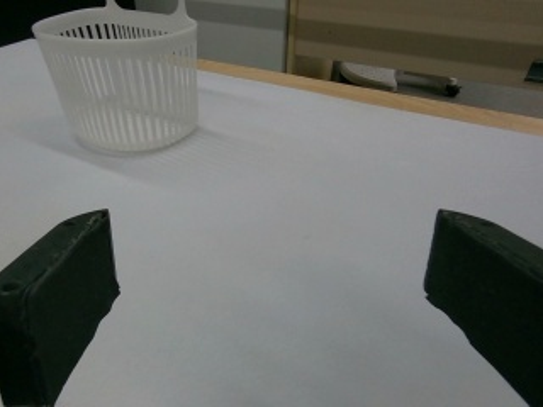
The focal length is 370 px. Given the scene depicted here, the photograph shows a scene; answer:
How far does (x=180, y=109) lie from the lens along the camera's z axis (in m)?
0.308

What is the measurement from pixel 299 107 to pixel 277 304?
25.0 centimetres

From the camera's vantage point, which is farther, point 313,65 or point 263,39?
point 313,65

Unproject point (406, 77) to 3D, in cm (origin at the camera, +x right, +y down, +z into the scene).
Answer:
(66.8, -63.3, 191.0)

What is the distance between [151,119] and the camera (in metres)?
0.295

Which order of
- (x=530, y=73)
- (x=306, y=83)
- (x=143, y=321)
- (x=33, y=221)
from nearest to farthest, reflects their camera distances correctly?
(x=143, y=321) → (x=33, y=221) → (x=306, y=83) → (x=530, y=73)

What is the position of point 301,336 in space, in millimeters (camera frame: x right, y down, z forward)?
(14, 65, 182)

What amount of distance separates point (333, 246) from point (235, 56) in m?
1.486

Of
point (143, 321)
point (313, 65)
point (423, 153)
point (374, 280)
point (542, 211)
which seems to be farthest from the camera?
point (313, 65)

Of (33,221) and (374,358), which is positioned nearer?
(374,358)

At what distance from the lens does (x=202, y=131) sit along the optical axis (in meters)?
0.345

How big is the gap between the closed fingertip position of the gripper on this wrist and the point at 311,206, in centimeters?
15.2

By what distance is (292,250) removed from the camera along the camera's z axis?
0.746 feet

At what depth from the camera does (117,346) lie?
0.560 feet

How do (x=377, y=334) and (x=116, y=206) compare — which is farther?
(x=116, y=206)

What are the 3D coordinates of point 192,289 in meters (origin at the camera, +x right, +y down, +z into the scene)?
(-0.044, 0.047, 0.200)

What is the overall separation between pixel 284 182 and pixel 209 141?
8.9 centimetres

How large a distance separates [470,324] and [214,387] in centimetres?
11.3

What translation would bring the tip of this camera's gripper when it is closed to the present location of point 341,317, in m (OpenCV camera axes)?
(0.037, 0.052, 0.078)

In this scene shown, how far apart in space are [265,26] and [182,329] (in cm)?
145.6

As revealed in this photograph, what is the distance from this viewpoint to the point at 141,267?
0.211m

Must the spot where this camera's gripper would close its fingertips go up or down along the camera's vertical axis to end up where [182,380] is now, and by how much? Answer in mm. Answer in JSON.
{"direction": "down", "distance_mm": 72}

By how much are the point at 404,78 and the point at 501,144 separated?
68.34 inches

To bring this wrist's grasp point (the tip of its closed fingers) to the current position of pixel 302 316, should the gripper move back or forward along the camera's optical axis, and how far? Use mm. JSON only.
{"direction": "forward", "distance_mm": 78}

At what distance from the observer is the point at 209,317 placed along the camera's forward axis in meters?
0.186

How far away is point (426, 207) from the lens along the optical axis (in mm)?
266

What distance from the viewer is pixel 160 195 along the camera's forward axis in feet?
0.868
